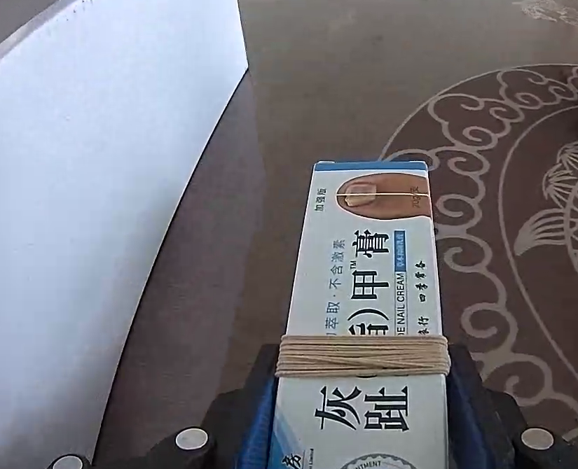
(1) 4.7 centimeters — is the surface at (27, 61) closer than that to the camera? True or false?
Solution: False
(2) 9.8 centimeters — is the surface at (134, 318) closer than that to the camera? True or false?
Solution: False
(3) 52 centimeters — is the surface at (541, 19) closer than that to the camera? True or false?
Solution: True
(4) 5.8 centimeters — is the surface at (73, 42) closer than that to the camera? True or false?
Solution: False
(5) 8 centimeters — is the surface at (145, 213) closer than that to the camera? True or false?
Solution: False
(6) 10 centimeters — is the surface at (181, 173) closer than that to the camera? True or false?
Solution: False
